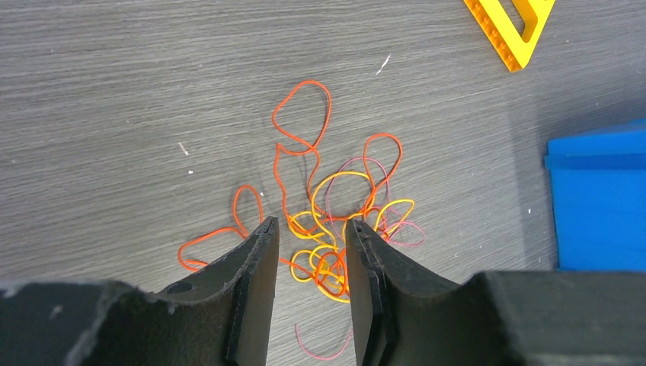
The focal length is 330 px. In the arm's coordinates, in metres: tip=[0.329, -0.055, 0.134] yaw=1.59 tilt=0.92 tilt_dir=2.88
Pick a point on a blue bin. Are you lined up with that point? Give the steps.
Blue bin: at (595, 160)
Spot straight below the gripper: (265, 205)
Offset right in the picture ≈ 0.321 m
Offset up in the picture ≈ 0.041 m
Picture right, in the arm's axes = (cos(yaw), sin(yaw)) = (cos(1.59), sin(1.59)) = (-0.019, 1.000)
Picture up, in the arm's axes = (-sin(yaw), cos(yaw)) = (-1.000, -0.019)
Move = offset right * picture right + offset up * picture up = 0.321 * (-0.019, 1.000) + 0.041 * (-1.000, -0.019) = (-0.047, 0.320) m
Target = tip + move = (0.329, -0.055) + (-0.047, 0.320) = (0.282, 0.265) m
Length of the move = sqrt((-0.047)^2 + 0.320^2) = 0.323 m
Lined up (within 0.02 m)? 0.323 >= 0.02, so no
